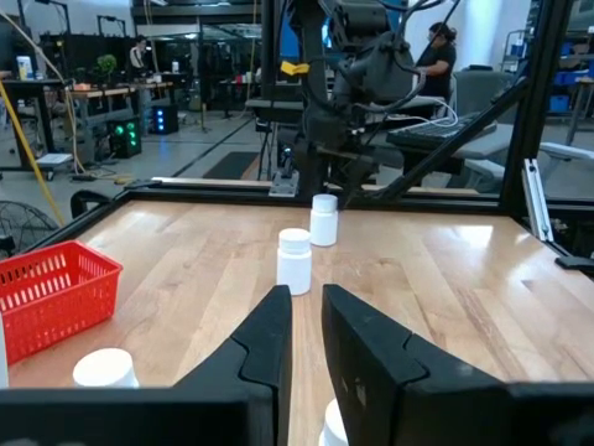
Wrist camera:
> To grab the red basket at pixel (73, 297), do I steer left or right?
left
> What's the approach distance from the fingertips to the red basket at pixel (73, 297)? Roughly is fine.
roughly 24 cm
